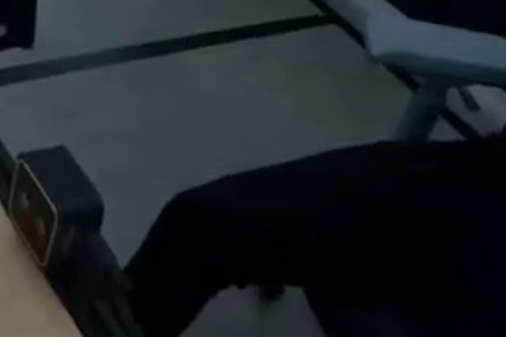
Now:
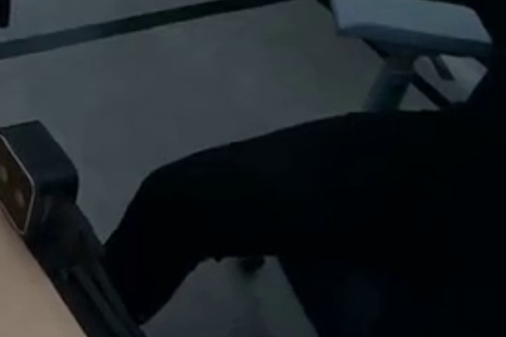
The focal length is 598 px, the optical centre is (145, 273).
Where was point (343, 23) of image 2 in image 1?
[375, 50]
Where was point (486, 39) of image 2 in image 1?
out of view
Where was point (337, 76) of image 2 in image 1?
[362, 104]
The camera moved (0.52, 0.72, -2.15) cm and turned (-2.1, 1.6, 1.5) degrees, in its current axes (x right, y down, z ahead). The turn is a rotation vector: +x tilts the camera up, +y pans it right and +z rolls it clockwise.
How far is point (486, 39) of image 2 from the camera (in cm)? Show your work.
Match in image 1: out of view, so can't triangulate
Estimated depth ≈ 84.2 cm
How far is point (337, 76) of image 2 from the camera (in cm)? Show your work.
Match in image 1: (362, 104)
Lens distortion: small
With the camera's turn undone = (362, 104) rotated by (2.1, -1.6, -1.5) degrees = (341, 76)
Shift in x = 341 - 337 = 4 px, too small to triangulate
Estimated depth ≈ 199.9 cm
